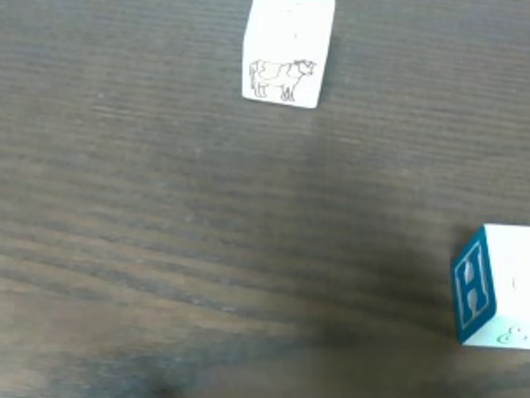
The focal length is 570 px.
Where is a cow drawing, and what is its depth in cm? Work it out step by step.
Position in the image: (269, 74)
Edge pixels: (250, 80), (300, 80)
Size in pixels = 300 - 250 = 50 px
True size: about 2.0 cm
Distance = focal length * true size / size in pixels = 570 * 2.0 / 50 = 22.8 cm
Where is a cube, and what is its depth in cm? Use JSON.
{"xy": [522, 271], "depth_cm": 16.5}
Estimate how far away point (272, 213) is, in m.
0.21
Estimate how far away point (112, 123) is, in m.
0.22
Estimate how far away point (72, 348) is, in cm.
18.5
